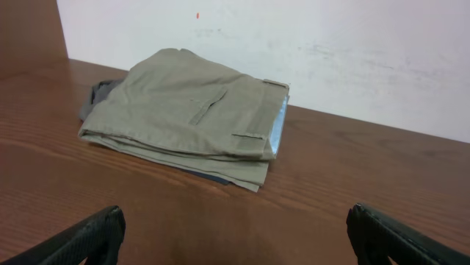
> side-to-side offset of the khaki garment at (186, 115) from fingertips
Use millimeters.
left by 77
> The khaki garment — how far ahead of the fingertips along the approach axis? Use millimeters. Just the number.
273
